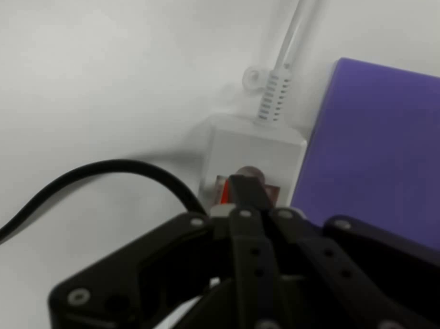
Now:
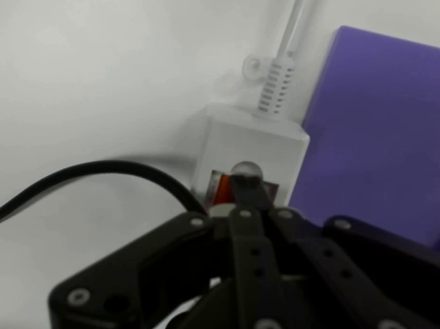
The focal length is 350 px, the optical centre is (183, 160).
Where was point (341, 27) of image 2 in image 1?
[341, 58]
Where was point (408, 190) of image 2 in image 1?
[410, 207]
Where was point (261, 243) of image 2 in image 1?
on the gripper
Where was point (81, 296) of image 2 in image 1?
on the gripper
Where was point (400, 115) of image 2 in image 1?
[399, 137]
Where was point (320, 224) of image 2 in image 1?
on the gripper
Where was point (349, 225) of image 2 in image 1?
on the gripper
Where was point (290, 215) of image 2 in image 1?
on the gripper
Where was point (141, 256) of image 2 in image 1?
on the gripper
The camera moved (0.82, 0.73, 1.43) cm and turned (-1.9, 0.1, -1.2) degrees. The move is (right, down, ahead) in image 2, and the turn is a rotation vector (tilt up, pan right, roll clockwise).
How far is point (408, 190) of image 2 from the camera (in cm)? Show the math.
Match in image 1: (410, 207)
Lens distortion: small
Corrected for the turn = (410, 207) rotated by (1.9, -0.1, 1.2) degrees = (407, 200)
Shift in y = 200 - 190 = 10 px
Pixels from centre = 200 - 160 = 40 px
Depth = (focal length * move down - pixels from centre * move ahead) / shift = (350 * 0.73 - 40 * 1.43) / 10 = (255.5 - 57.2) / 10 = 198.3 / 10 = 19.8 cm
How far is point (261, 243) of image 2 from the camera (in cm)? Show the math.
Match in image 1: it moves with the camera, so can't triangulate
Depth ~ 10.2 cm
